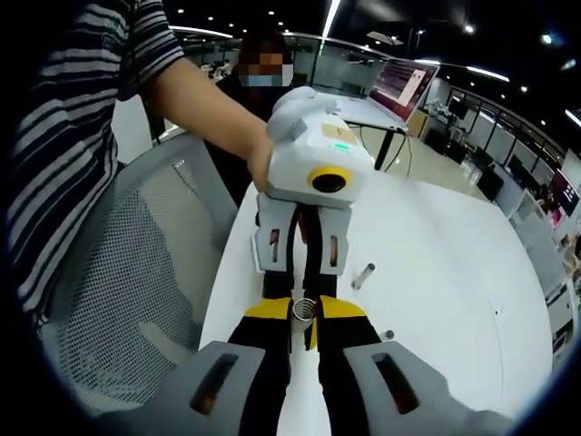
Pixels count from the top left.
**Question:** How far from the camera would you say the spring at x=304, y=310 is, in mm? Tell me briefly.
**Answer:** 118 millimeters.

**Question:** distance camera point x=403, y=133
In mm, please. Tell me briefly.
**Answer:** About 477 millimeters.

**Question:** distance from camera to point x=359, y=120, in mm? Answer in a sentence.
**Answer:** It's about 474 millimeters away.

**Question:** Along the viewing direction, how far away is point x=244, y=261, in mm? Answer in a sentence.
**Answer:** It's about 281 millimeters away.

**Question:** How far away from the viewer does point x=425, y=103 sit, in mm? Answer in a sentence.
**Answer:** Point x=425, y=103 sits about 3552 millimeters away.

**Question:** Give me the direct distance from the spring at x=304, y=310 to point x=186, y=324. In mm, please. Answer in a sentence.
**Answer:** The distance is about 198 millimeters.

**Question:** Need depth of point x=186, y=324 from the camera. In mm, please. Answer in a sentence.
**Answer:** That's 200 millimeters.

